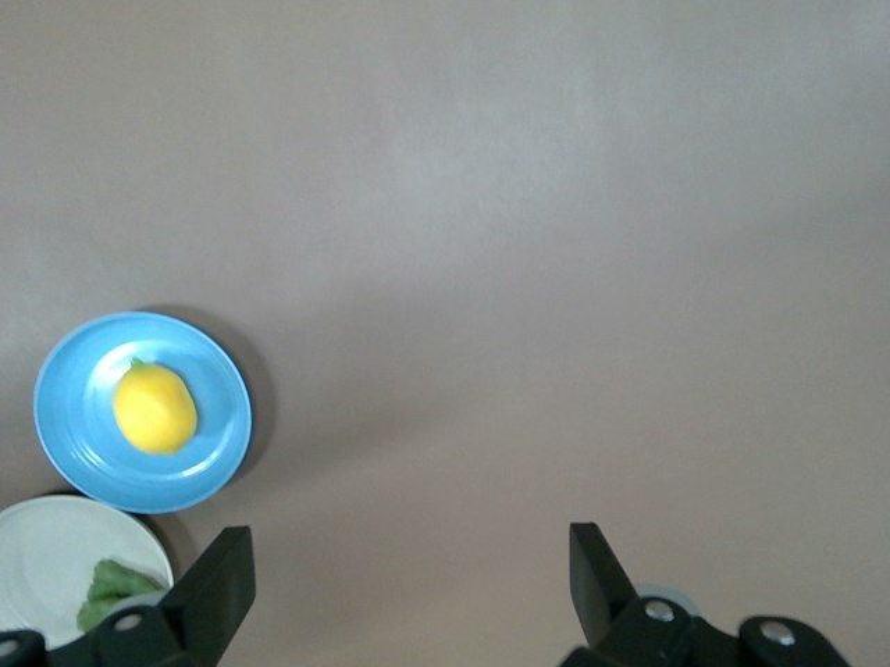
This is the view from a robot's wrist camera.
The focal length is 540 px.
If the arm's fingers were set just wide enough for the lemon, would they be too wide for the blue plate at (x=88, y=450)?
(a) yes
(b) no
b
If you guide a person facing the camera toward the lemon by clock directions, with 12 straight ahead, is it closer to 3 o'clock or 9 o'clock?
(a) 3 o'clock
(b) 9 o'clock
a
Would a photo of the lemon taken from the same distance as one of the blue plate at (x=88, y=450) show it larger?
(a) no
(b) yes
a
